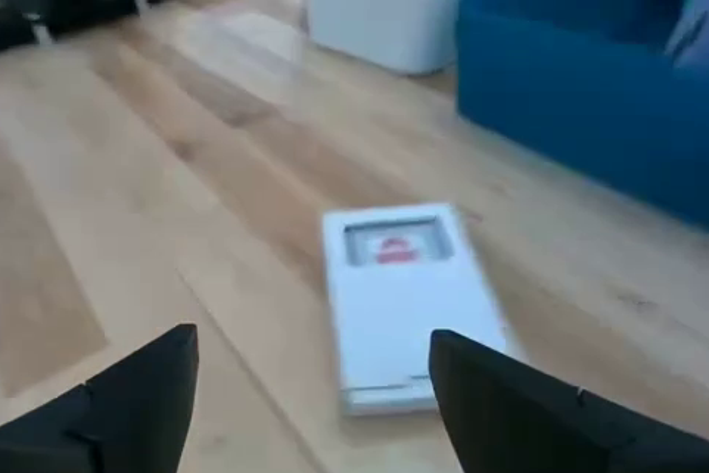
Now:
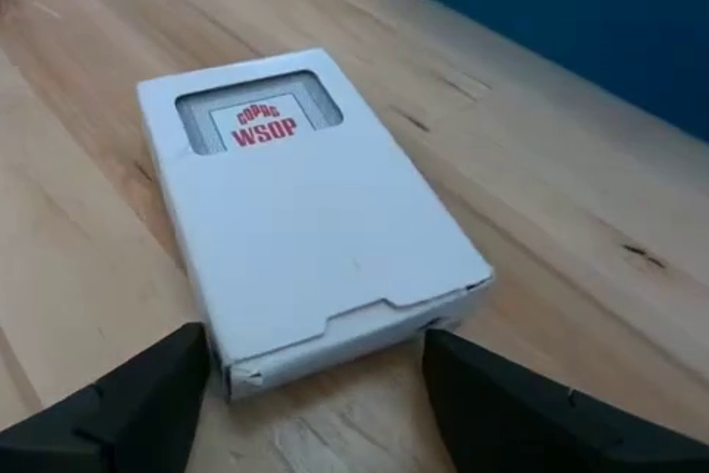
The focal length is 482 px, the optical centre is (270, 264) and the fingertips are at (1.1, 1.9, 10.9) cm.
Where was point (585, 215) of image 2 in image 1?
[597, 277]
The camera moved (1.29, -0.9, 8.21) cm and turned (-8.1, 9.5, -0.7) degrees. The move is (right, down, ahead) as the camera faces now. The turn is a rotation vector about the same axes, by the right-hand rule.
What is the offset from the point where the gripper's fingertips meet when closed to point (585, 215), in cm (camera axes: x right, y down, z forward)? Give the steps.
Same point in image 1: (597, 277)
Lens distortion: small
With the camera's turn undone = (597, 277) rotated by (8.1, -9.5, 0.7) degrees = (493, 214)
Disparity in x = 493 - 585 = -92 px
Pixels from centre = 493 - 270 = 223 px
Depth = (focal length * move right - pixels from centre * move ahead) / disparity = (482 * 1.29 - 223 * 8.21) / (-92) = (621.78 - 1830.83) / (-92) = -1209.05 / (-92) = 13.1 cm
Right of the camera = (x - centre x) * depth / focal length = (585 - 270) * 13.1 / 482 = 8.6 cm
Down from the camera = (y - centre y) * depth / focal length = (215 - 264) * 13.1 / 482 = -1.3 cm
From the fingertips = (right, down, depth) - fingertips = (8.6, -1.3, 13.1) - (1.1, 1.9, 10.9) = (7.5, -3.2, 2.2) cm
Would closing now pinch that exact spot? no
